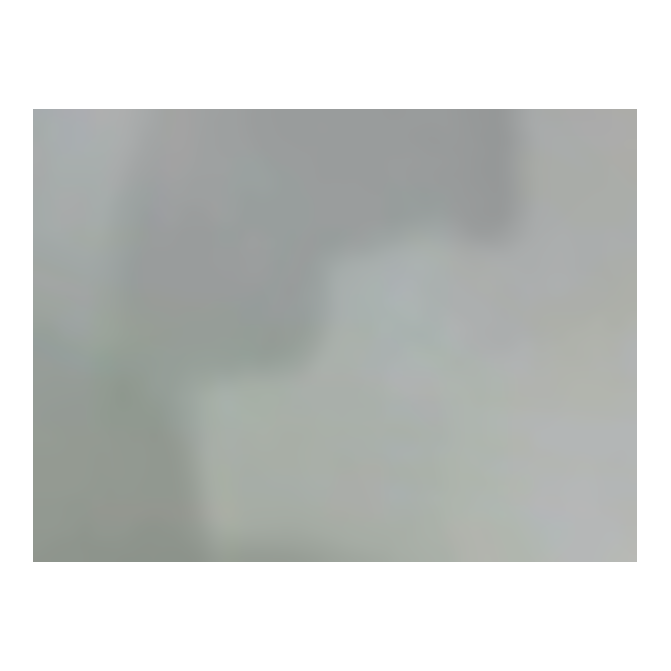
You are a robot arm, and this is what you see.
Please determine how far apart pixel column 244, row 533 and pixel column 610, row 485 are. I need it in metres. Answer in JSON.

{"answer_m": 0.056}

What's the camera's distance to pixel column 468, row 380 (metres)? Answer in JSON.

{"answer_m": 0.216}

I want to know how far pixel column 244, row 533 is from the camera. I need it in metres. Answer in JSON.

{"answer_m": 0.205}

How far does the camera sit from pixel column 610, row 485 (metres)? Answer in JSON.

{"answer_m": 0.215}

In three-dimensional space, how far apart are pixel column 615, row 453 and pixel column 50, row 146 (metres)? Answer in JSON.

{"answer_m": 0.098}

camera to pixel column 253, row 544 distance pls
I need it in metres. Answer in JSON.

{"answer_m": 0.204}

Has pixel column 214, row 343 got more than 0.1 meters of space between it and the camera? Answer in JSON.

{"answer": true}

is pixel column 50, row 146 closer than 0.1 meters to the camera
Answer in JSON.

{"answer": false}

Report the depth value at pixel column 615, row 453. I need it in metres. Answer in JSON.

{"answer_m": 0.216}

